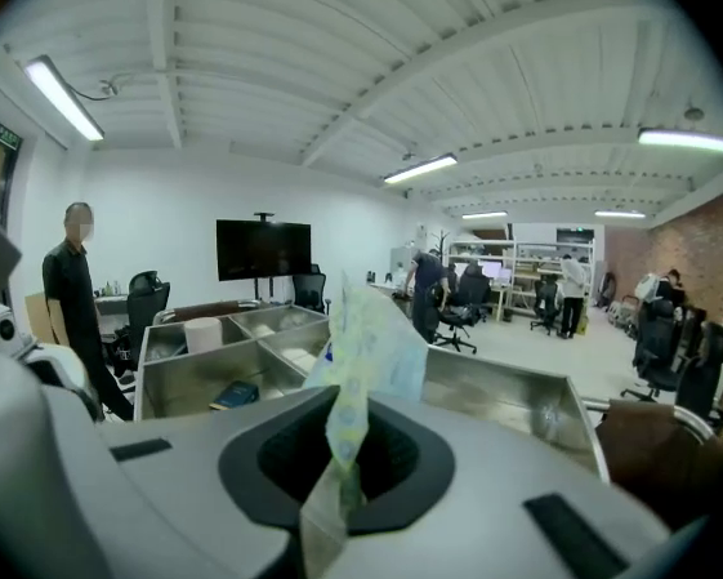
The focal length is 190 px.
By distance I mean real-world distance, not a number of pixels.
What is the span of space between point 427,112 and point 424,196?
9.061ft

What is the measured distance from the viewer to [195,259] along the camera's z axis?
78.68 inches

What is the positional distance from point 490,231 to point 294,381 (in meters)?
5.816

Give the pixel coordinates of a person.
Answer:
(66, 303)

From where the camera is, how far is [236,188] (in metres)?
2.184

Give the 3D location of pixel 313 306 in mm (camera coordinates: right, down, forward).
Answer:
(-774, 276, 3095)

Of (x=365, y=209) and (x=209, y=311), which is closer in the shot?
(x=209, y=311)

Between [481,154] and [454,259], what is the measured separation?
3.031m

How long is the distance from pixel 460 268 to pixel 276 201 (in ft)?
13.350

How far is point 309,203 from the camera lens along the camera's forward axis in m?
2.847

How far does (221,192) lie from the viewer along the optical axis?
2.070 m

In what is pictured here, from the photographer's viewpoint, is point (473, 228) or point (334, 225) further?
point (473, 228)

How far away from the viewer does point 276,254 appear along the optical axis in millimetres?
2372

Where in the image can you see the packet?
[364, 344]

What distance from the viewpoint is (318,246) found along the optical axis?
303.1 cm

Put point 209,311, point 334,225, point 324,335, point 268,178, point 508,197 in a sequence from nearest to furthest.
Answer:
1. point 324,335
2. point 209,311
3. point 268,178
4. point 334,225
5. point 508,197

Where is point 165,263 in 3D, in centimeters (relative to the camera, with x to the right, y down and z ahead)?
(-245.5, -31.7, 175.9)

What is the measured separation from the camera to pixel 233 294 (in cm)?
234.4

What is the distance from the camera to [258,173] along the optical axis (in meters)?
2.325
